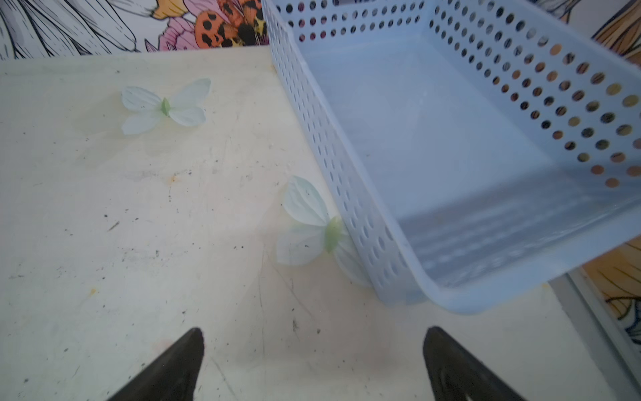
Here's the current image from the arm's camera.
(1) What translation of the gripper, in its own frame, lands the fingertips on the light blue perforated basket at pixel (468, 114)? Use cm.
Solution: You'd move 18.4 cm right, 6.4 cm up and 21.9 cm forward.
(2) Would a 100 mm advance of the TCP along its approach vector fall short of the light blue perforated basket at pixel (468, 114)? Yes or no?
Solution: yes
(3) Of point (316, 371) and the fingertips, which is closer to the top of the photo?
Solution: The fingertips are nearer the top of the photo than point (316, 371).
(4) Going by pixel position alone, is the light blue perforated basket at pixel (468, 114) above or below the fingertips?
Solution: In the photo, the light blue perforated basket at pixel (468, 114) is above the fingertips.
